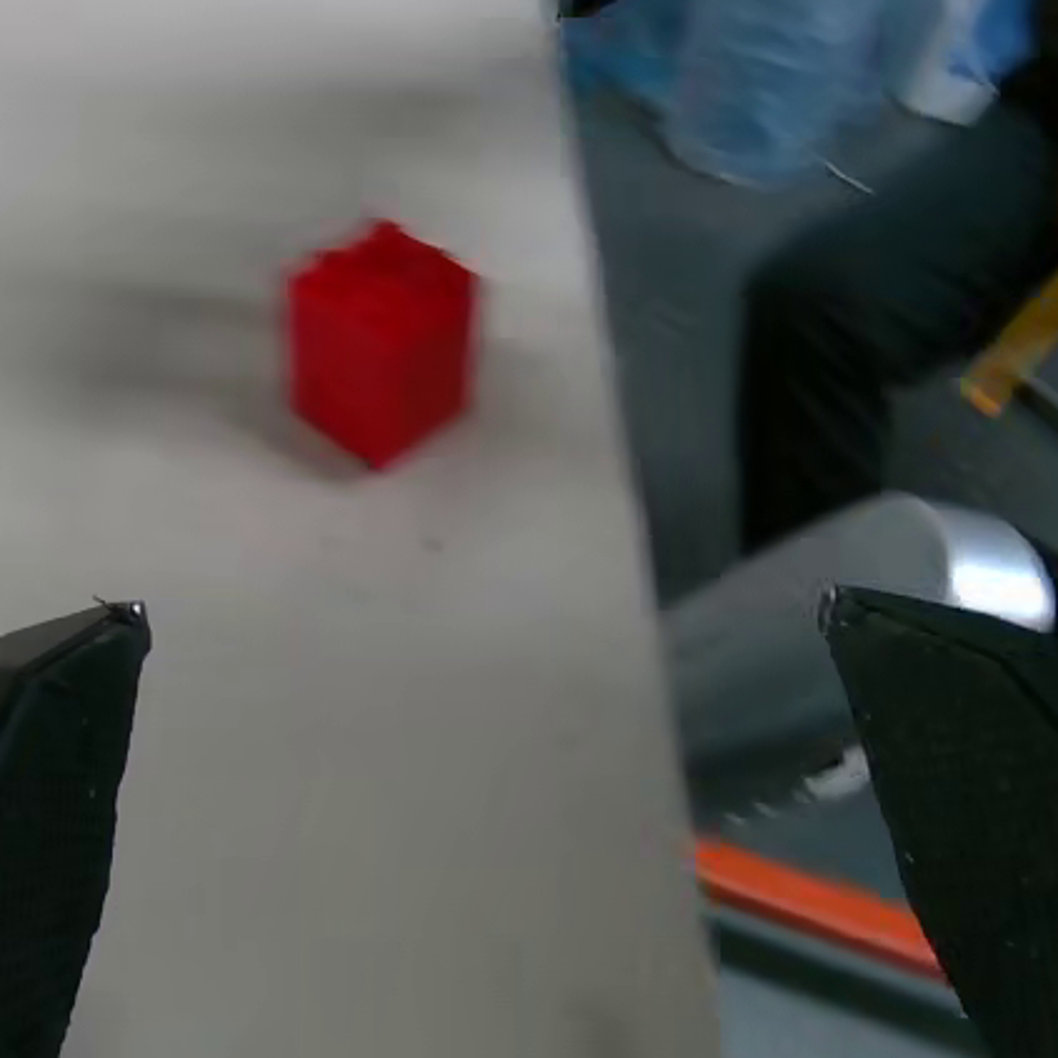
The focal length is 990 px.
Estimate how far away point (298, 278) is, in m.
0.20
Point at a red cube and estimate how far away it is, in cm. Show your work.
Position in the image: (381, 308)
Edges: (382, 221), (382, 466)
Size in the image = 466 − 221 = 245 px
Real size ≈ 5.2 cm
Depth = focal length × real size ÷ size in the image = 990 × 5.2 ÷ 245 = 21.0 cm
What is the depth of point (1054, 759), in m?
0.07
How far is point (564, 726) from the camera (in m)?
0.18
